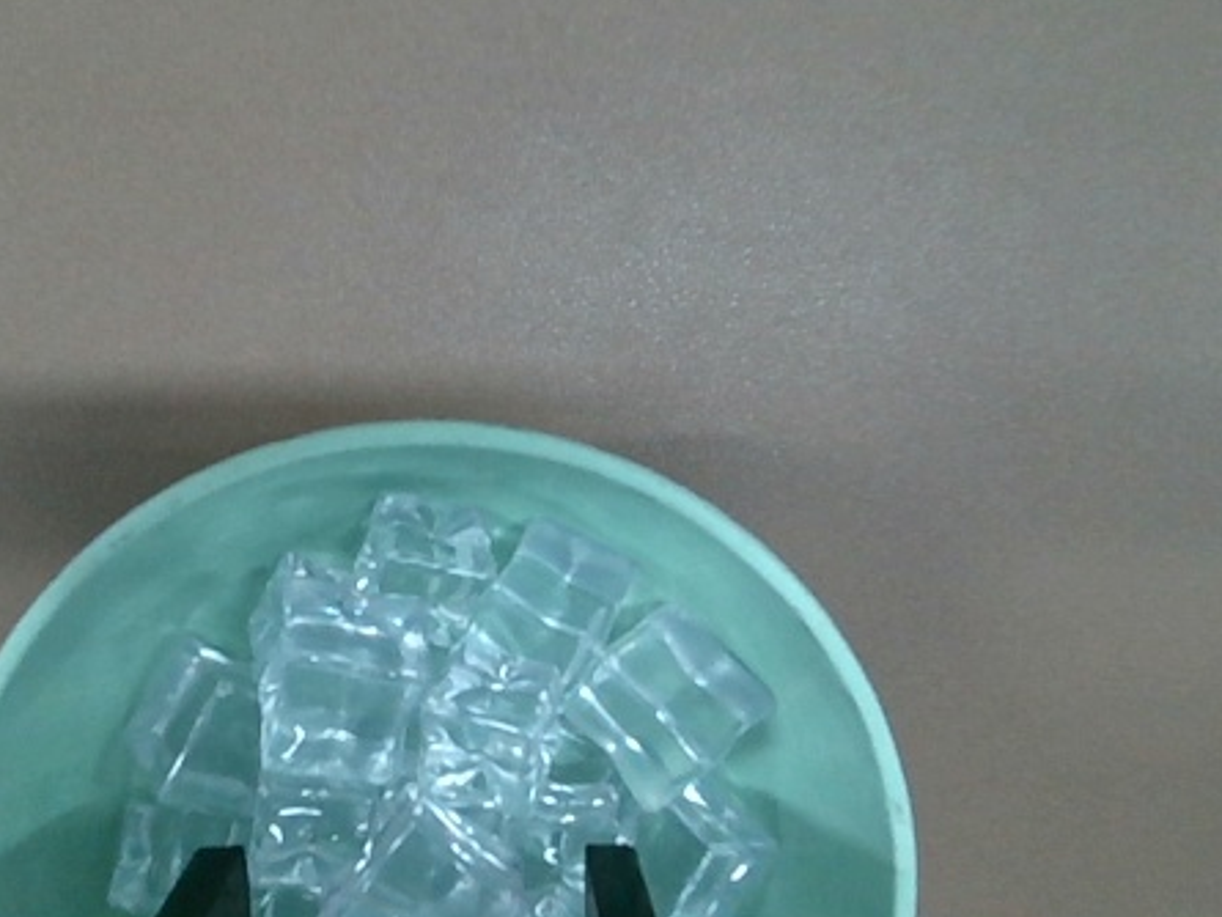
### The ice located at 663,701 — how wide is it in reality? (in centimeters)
The width across the ice located at 663,701 works out to 2.5 cm.

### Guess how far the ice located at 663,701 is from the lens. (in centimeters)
The ice located at 663,701 has a depth from the camera of 17.0 cm.

